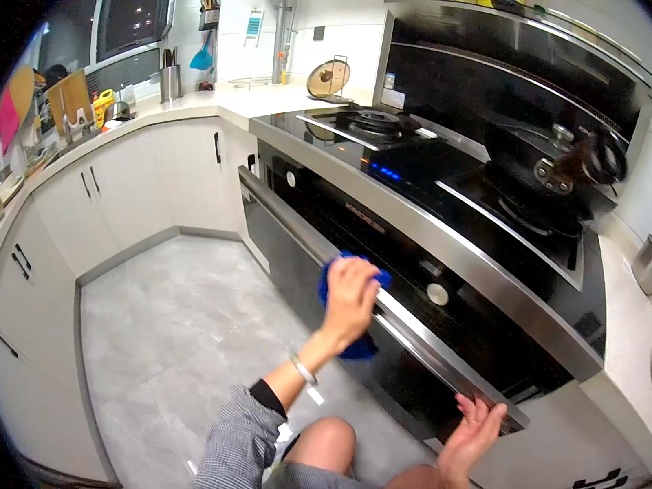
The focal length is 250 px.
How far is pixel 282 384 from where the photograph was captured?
0.333 metres

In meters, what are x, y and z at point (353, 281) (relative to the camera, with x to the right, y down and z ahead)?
(0.043, 0.056, 0.382)

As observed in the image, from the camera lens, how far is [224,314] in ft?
3.416

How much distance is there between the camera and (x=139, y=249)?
119.7cm

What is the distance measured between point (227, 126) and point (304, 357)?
951mm

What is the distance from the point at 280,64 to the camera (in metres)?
1.227

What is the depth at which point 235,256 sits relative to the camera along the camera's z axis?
129.5 centimetres

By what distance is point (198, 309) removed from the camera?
104.0cm

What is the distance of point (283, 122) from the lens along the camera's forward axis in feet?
4.896

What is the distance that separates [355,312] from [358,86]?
104.1 cm

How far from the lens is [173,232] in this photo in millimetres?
1395

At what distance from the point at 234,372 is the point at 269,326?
0.260 meters

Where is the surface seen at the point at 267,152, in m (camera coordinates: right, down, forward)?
(-0.194, -0.300, 0.767)

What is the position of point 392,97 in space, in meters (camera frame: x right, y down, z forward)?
(0.228, -0.539, 0.774)

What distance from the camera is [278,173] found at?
29.66 inches
